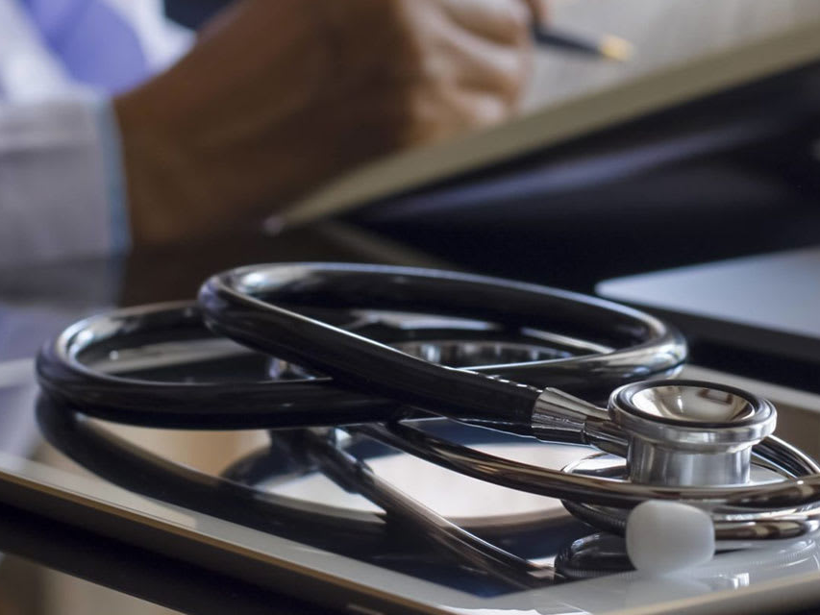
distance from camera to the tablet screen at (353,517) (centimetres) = 42.8
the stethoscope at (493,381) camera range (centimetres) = 43.0
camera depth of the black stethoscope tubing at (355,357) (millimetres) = 437
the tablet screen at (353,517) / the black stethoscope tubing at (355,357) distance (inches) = 1.2
